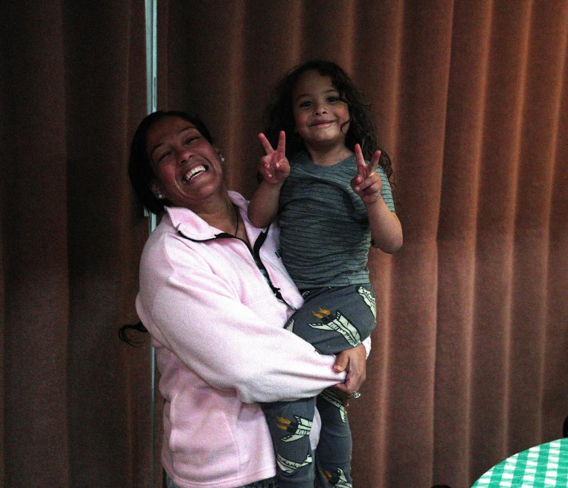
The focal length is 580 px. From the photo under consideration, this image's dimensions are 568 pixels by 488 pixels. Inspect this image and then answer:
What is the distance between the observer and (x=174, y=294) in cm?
120

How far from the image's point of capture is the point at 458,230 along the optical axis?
2.20m

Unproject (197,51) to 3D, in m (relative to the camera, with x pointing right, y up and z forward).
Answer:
(-0.26, 0.57, 1.71)

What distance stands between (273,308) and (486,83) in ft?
4.50

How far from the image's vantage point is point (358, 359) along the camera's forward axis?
1.34m

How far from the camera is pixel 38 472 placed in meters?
1.57

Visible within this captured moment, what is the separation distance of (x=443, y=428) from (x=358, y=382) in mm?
1171

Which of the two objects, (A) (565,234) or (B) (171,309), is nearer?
(B) (171,309)

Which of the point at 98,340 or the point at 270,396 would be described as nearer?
the point at 270,396

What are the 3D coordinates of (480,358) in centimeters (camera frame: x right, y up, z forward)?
(80, -46, 236)

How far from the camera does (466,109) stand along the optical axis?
2.13 metres

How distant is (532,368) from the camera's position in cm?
246

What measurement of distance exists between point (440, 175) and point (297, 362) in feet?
3.83

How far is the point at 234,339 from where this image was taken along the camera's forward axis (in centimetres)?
117

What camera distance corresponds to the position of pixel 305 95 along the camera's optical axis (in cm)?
144

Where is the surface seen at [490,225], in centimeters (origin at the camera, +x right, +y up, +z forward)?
(81, 7, 228)

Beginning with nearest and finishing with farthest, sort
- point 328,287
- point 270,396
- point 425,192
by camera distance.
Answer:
point 270,396 → point 328,287 → point 425,192

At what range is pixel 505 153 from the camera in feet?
7.36

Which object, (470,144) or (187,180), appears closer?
(187,180)

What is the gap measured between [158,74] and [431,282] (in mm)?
1214

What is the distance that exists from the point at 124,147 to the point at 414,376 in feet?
4.47

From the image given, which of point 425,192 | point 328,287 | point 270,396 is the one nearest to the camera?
point 270,396

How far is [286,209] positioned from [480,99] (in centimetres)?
108
